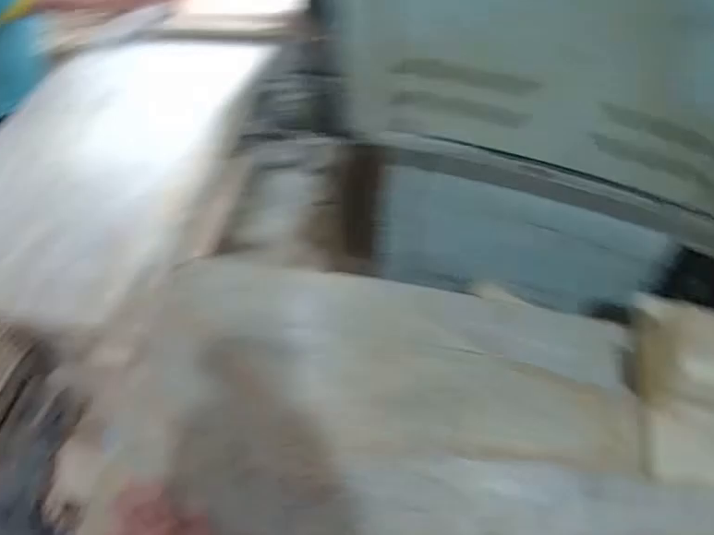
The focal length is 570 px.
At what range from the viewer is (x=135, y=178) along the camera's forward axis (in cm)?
90.9

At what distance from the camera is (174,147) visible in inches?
37.73

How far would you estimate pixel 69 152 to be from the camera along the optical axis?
98.7 centimetres

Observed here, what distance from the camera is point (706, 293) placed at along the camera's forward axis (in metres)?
0.852

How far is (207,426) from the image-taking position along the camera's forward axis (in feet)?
2.152

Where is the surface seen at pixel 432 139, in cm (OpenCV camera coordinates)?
(10.9, -18.3, 79.1)

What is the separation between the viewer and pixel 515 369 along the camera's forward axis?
735 mm

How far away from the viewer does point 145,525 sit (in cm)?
54.5

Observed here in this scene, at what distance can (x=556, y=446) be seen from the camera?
65.9 cm

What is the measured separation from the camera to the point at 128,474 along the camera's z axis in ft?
1.926
